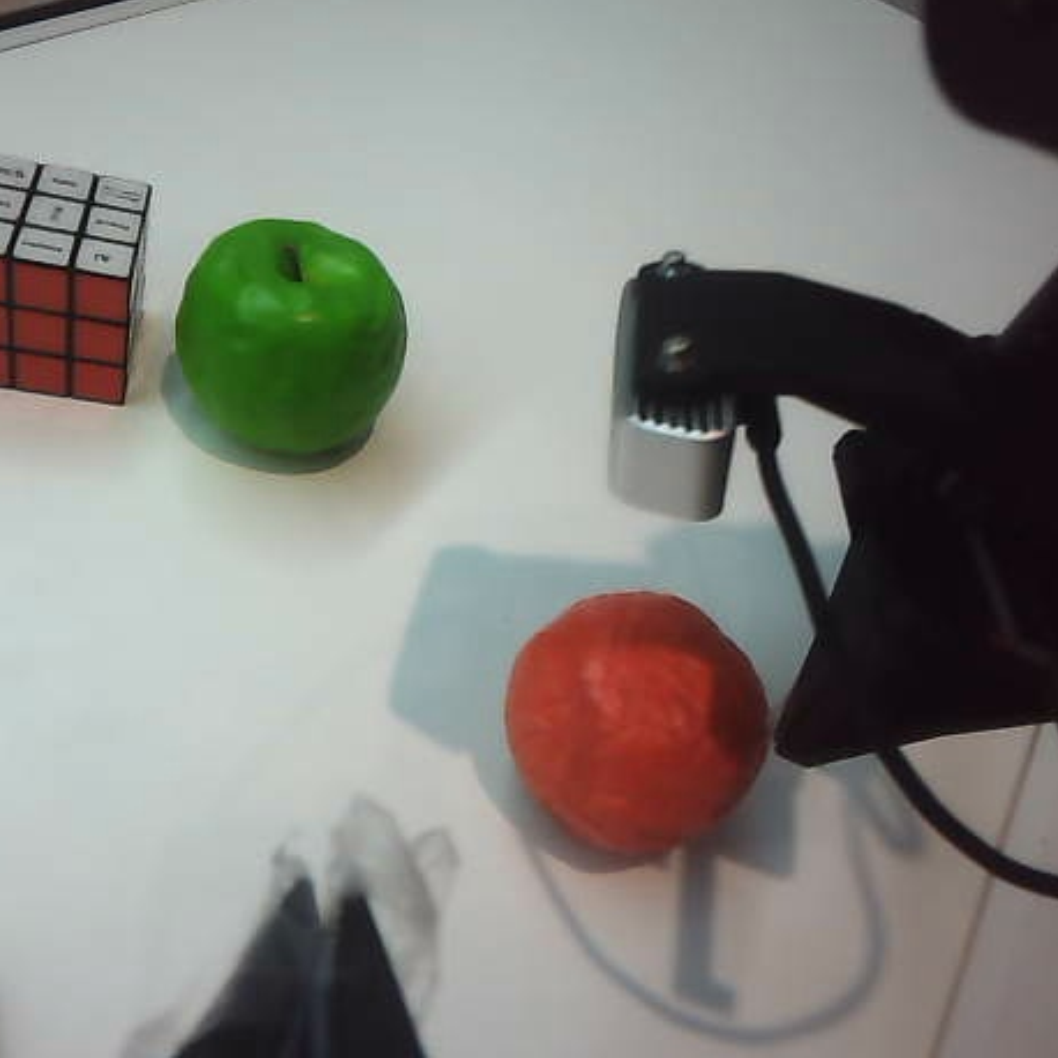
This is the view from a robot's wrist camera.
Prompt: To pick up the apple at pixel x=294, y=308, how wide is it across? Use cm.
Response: 7.8

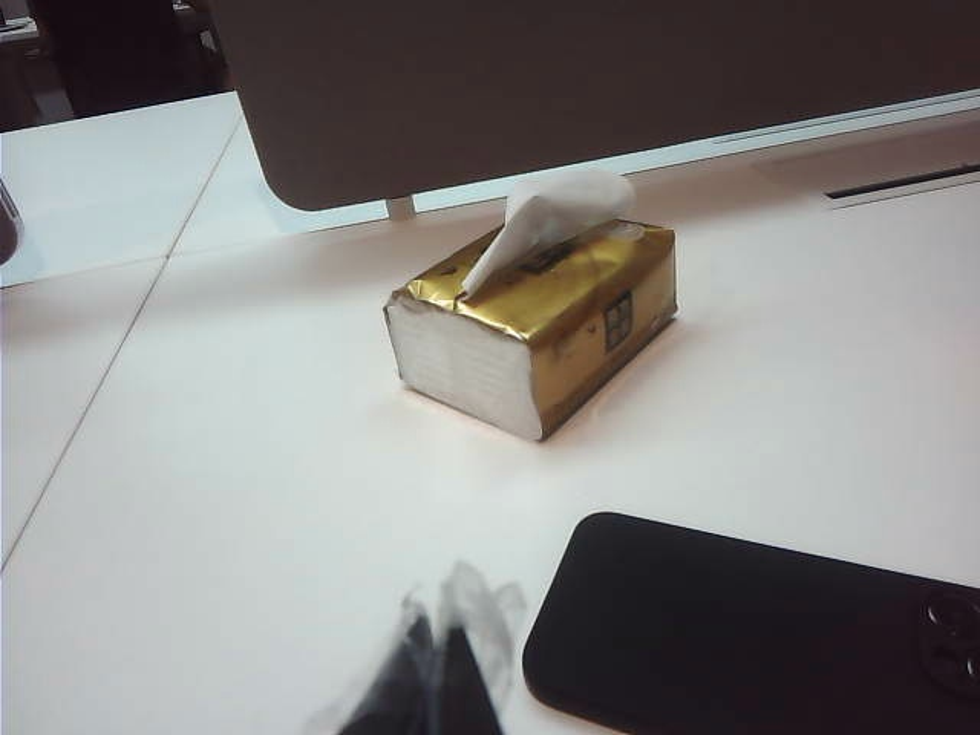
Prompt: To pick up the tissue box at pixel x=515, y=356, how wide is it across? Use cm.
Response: 9.3

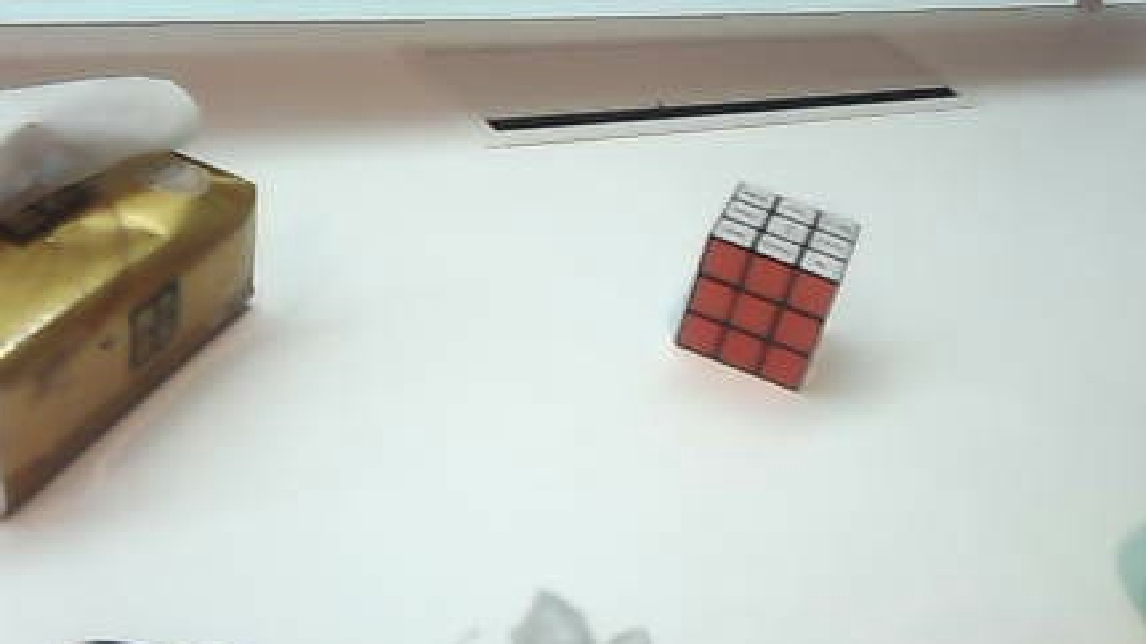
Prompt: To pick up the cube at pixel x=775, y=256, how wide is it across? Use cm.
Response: 5.5

